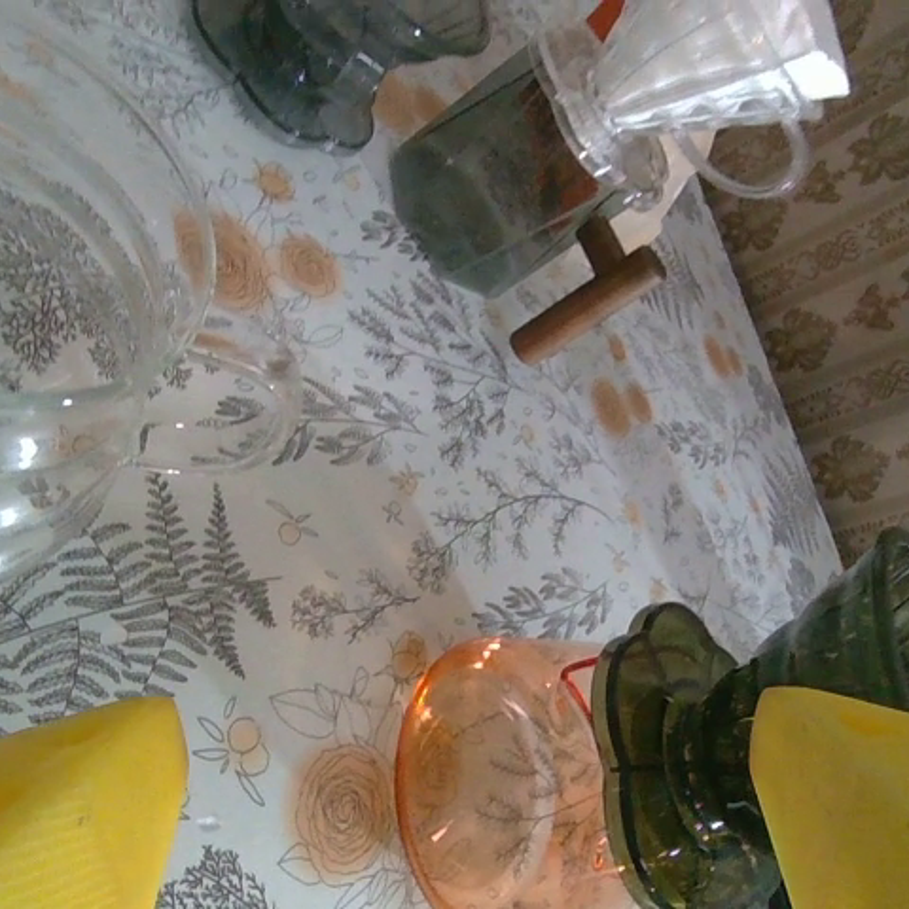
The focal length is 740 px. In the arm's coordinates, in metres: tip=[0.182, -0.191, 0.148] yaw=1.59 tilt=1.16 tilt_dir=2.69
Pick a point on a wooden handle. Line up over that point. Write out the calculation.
Wooden handle: pixel (608, 292)
Going straight down, the gripper lands at: (60, 792)
Error right in the image ≈ 0.163 m
Error up in the image ≈ 0.211 m
Image right, in the arm's axes = (cos(yaw), sin(yaw)) = (cos(1.59), sin(1.59)) = (-0.019, 1.000)
Image up, in the arm's axes = (-sin(yaw), cos(yaw)) = (-1.000, -0.019)
Move = error right × image right + error up × image up = 0.163 × (-0.019, 1.000) + 0.211 × (-1.000, -0.019) = (-0.214, 0.159) m
New position = tip + move = (0.182, -0.191) + (-0.214, 0.159) = (-0.032, -0.032) m
Distance to move = √((-0.214)² + 0.159²) = 0.267 m
Lined up to begin with (within 0.02 m)? 0.267 ≥ 0.02, so no
